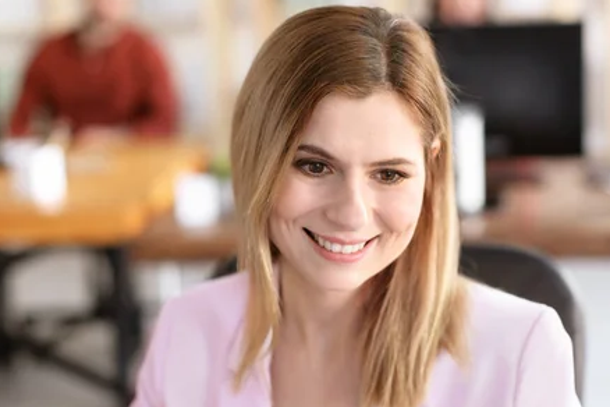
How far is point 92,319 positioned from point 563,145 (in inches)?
50.5

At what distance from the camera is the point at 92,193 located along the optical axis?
2.16m

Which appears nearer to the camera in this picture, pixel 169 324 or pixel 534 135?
pixel 169 324

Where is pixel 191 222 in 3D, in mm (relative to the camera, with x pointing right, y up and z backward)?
(-207, -34, -1903)

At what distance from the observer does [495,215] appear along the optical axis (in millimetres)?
1879

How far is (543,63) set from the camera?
1.83 meters

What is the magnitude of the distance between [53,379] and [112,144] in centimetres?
64

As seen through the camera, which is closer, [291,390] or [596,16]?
[291,390]

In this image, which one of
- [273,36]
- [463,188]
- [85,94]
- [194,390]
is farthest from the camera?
[85,94]

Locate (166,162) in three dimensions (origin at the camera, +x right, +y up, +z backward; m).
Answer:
(-0.33, 0.10, -2.49)

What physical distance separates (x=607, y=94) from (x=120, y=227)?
2143 millimetres

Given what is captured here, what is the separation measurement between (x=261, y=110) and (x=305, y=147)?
0.13 ft

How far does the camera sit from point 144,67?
3.13 m

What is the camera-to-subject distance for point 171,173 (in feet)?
7.76

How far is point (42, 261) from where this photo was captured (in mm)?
3528

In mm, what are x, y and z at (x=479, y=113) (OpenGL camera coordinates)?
(308, 158, -1825)

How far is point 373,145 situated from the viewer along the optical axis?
53cm

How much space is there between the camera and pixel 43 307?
319cm

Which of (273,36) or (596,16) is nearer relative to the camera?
(273,36)

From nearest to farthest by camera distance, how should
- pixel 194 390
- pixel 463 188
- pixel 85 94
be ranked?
pixel 194 390, pixel 463 188, pixel 85 94

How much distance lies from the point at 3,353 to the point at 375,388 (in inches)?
91.4

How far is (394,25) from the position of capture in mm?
568

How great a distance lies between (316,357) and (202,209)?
128 cm
